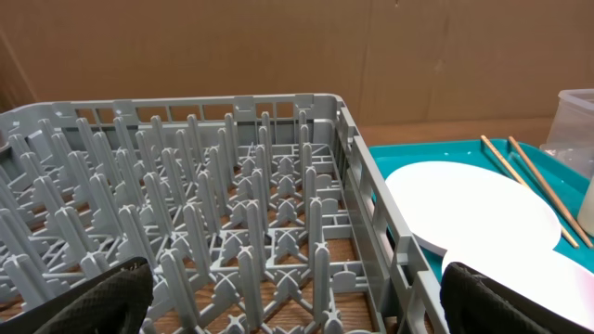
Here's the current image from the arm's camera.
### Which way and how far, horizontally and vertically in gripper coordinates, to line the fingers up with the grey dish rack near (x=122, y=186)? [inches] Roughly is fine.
9in to the left, 5in down

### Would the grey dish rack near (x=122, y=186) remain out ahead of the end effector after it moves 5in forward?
Yes

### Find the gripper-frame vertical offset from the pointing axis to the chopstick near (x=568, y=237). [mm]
139mm down

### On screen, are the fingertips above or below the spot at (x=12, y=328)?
Above

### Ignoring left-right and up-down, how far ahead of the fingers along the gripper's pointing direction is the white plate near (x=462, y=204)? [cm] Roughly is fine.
25cm

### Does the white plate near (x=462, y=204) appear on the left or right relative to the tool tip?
Right

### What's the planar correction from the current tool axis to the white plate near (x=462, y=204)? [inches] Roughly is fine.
8in to the right, 5in down

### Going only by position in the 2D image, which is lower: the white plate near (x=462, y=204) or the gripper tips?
The gripper tips

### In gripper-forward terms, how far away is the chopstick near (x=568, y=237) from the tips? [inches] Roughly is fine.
7in

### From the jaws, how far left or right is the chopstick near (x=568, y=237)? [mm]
295mm to the right

